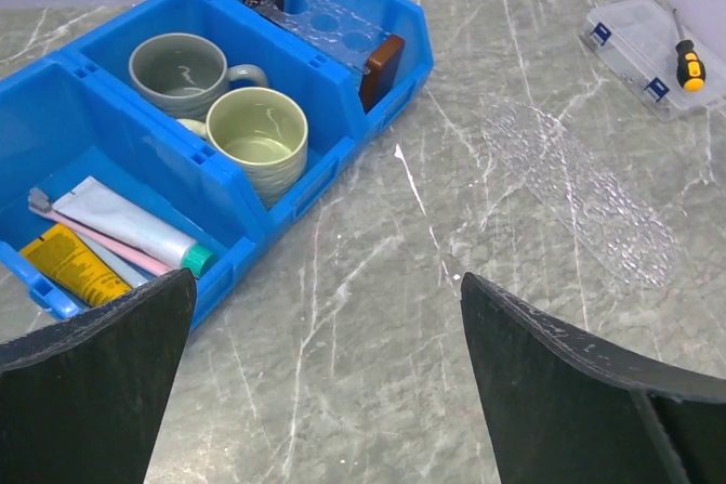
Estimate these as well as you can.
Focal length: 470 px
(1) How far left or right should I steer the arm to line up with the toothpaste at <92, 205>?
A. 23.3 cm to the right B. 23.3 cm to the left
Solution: B.
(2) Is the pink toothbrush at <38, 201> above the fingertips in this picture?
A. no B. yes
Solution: B.
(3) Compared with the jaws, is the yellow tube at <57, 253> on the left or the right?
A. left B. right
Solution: A.
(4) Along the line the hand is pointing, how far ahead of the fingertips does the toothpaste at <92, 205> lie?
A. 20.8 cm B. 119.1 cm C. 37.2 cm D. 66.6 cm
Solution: A.
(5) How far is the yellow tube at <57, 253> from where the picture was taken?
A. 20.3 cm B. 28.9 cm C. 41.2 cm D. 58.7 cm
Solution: C.
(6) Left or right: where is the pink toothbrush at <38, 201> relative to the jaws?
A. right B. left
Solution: B.
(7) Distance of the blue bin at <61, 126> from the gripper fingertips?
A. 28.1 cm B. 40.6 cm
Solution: B.
